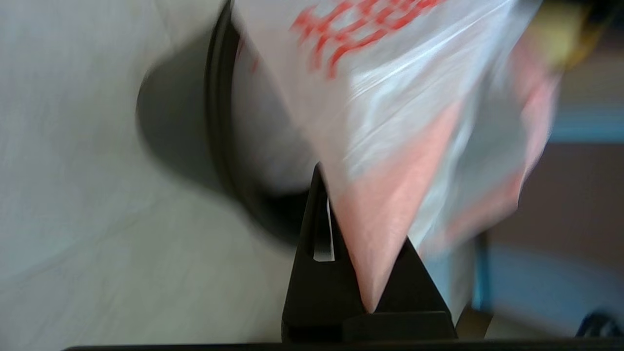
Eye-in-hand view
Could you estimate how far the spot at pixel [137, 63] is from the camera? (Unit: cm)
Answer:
I'd say 38.3 cm.
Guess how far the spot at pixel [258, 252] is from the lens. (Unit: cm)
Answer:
Maybe 53.3 cm.
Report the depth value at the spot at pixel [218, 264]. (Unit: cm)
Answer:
That's 48.3 cm.
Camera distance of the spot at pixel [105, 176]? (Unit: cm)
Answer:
The depth is 37.1 cm.
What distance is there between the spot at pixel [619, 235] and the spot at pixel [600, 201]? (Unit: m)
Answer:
My estimate is 0.102 m.
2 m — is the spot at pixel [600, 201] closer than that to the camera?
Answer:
Yep
